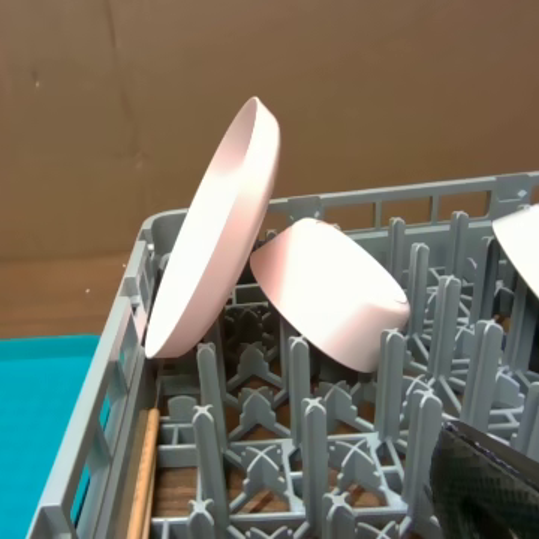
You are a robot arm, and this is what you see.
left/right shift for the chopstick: 32 mm left
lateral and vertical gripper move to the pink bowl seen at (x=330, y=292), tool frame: 80 mm right, 68 mm down
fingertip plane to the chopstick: 134 mm
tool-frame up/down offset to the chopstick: 153 mm down
